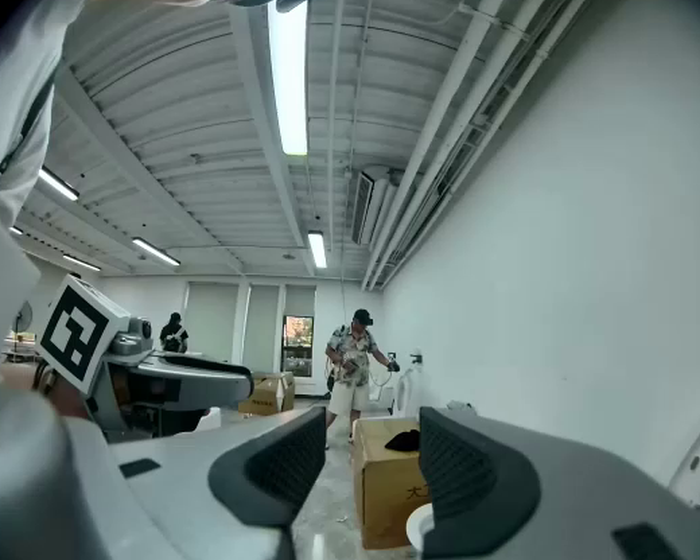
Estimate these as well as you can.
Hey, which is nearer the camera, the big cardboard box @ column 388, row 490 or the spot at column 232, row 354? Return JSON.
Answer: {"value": "big cardboard box @ column 388, row 490"}
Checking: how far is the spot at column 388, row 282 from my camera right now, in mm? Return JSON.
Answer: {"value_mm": 4339}
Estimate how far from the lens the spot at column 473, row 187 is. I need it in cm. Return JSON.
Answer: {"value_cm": 146.4}
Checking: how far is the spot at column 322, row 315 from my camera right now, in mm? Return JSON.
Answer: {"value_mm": 4587}
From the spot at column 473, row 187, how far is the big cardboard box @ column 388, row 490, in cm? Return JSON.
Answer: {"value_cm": 216.3}
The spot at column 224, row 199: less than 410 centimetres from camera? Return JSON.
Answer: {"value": true}
